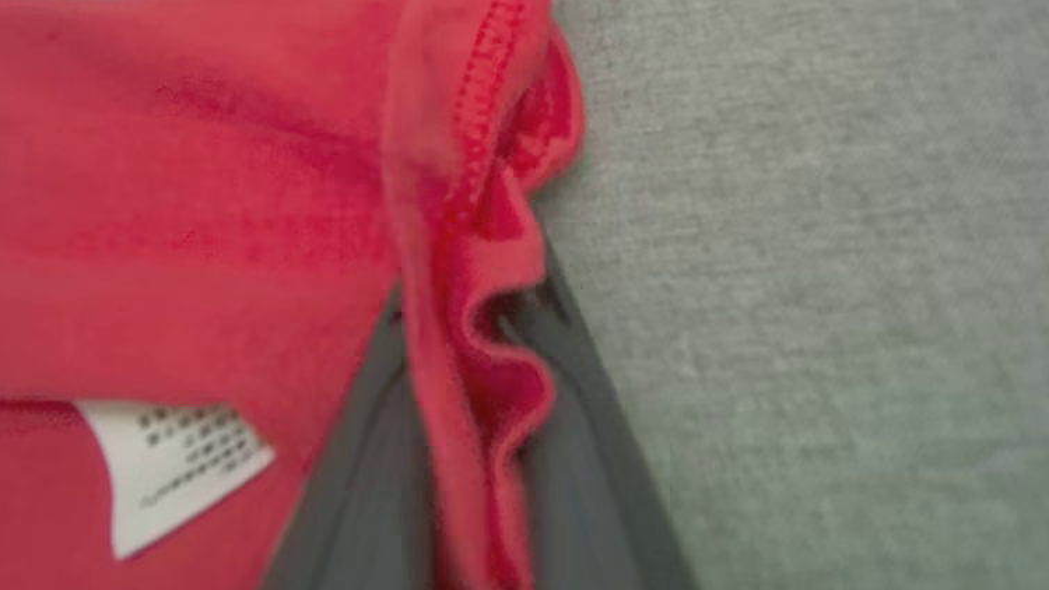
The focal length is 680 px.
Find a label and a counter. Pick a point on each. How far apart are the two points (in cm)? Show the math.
Label: pixel (176, 470), depth: about 9.2 cm
Counter: pixel (996, 176), depth: about 9.4 cm
Offset across the image: about 12.0 cm
Depth offset = 9.4 - 9.2 = 0.2 cm
Total distance = sqrt(offset across the image^2 + depth offset^2) = sqrt(12.0^2 + 0.2^2) = 12.0 cm
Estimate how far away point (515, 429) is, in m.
0.072
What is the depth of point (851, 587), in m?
0.073
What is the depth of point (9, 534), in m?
0.090
